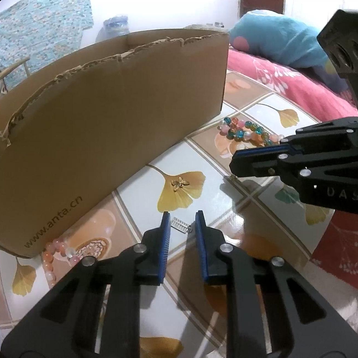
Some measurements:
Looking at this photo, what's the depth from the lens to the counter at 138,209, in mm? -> That's 137 millimetres.
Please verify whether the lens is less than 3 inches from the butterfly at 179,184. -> no
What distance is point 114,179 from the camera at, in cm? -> Estimated at 14.1 centimetres.
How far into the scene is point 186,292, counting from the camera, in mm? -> It's about 96 millimetres away.
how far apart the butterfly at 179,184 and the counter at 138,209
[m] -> 0.043 metres
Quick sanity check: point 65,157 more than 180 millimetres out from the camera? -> no
